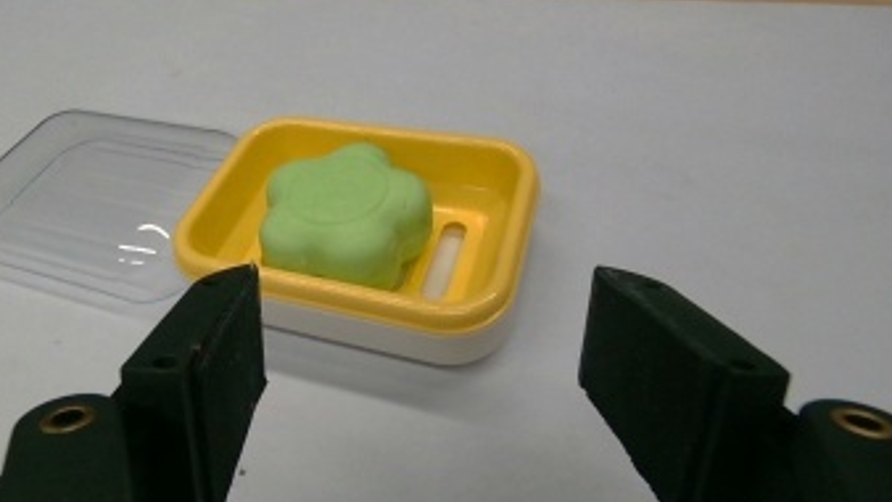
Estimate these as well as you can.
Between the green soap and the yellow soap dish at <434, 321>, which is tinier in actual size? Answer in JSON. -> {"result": "green soap"}
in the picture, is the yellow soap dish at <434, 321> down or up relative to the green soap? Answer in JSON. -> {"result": "down"}
